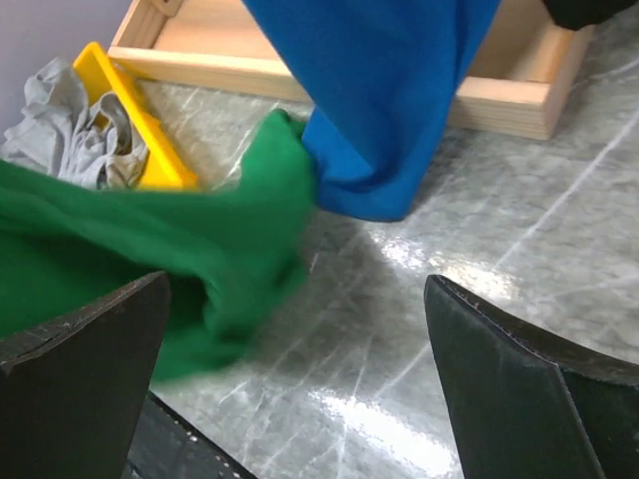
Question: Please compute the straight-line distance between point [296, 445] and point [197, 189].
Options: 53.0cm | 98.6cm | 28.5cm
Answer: 28.5cm

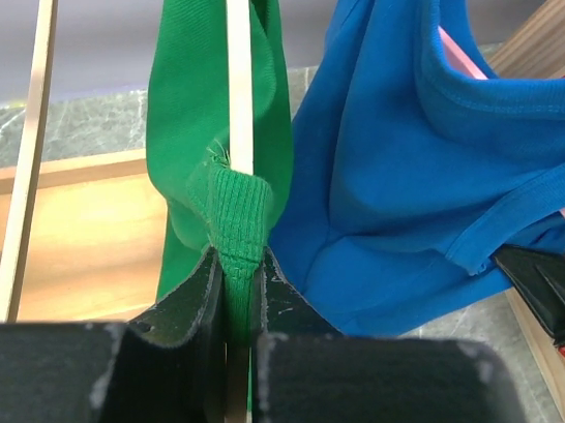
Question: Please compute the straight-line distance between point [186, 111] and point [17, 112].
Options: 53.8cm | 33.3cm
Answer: 53.8cm

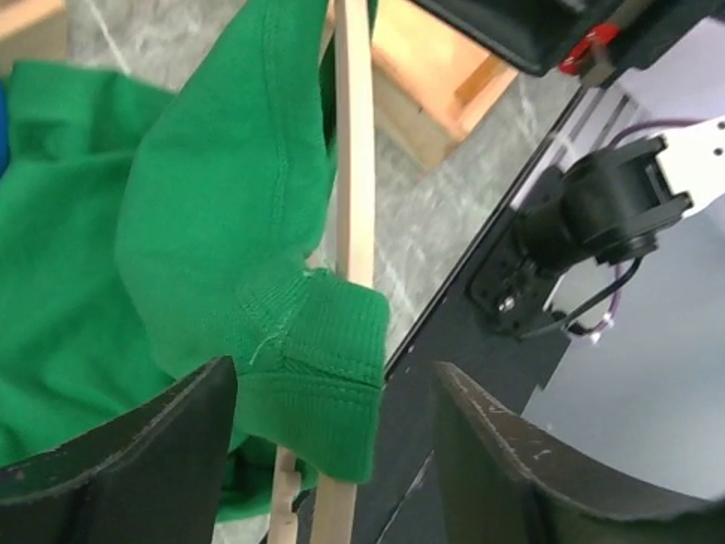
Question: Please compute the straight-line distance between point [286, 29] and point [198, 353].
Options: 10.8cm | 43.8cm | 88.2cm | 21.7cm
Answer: 10.8cm

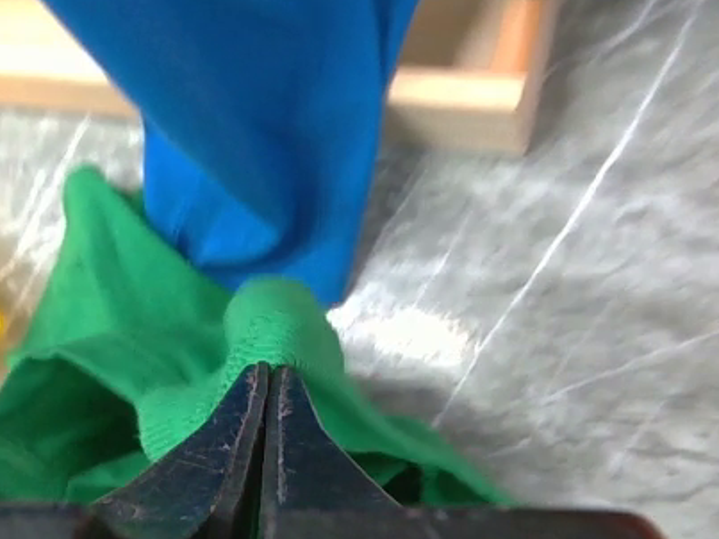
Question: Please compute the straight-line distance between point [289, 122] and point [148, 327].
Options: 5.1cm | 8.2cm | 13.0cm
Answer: 13.0cm

